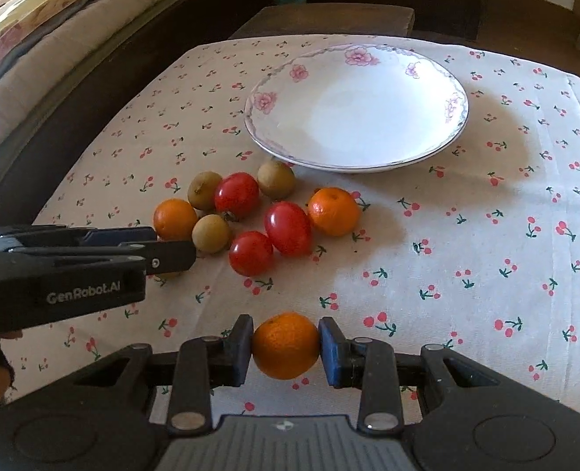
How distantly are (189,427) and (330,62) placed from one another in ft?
1.073

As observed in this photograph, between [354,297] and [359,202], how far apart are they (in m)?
0.069

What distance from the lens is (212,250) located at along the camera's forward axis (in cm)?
21.9

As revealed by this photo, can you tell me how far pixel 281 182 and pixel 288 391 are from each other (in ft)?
0.448

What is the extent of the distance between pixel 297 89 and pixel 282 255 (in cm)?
17.1

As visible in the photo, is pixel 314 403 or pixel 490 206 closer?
pixel 314 403

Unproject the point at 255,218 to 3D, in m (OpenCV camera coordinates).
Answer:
(-0.024, -0.012, 0.235)

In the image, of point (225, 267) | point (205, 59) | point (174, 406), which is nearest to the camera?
point (174, 406)

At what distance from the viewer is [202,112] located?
0.329 m

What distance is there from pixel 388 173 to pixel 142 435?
0.224 m

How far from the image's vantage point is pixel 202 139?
11.79 inches

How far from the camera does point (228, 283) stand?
21.3 centimetres

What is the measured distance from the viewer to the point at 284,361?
0.119m

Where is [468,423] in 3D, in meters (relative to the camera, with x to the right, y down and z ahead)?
(0.036, 0.037, 0.050)

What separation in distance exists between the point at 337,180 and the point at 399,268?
8.2 cm

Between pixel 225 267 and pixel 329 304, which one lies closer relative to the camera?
pixel 329 304

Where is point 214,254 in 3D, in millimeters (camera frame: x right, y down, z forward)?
(-53, 13, 227)

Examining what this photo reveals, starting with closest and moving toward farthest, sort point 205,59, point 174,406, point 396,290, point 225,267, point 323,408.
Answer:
point 174,406, point 323,408, point 396,290, point 225,267, point 205,59

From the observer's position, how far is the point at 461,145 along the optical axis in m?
0.233

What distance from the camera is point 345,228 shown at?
0.203 m

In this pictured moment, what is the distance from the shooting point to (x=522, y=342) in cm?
15.0

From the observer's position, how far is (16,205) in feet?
0.954

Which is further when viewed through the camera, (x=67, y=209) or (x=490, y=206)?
(x=67, y=209)
